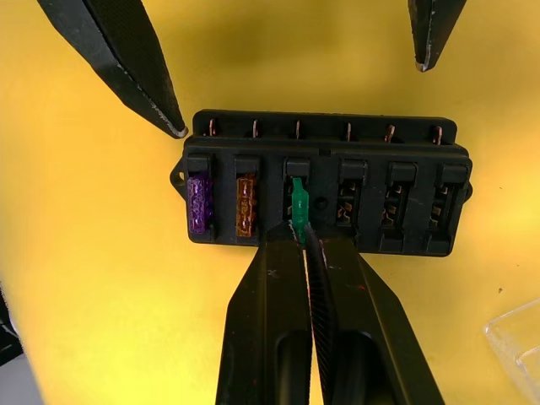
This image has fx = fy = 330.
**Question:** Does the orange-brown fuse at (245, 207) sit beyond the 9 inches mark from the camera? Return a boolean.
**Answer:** False

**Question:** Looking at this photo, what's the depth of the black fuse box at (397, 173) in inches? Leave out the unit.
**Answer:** 4.0

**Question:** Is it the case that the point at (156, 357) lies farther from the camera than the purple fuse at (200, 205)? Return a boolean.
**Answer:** True

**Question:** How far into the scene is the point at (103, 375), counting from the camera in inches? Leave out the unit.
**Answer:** 6.6

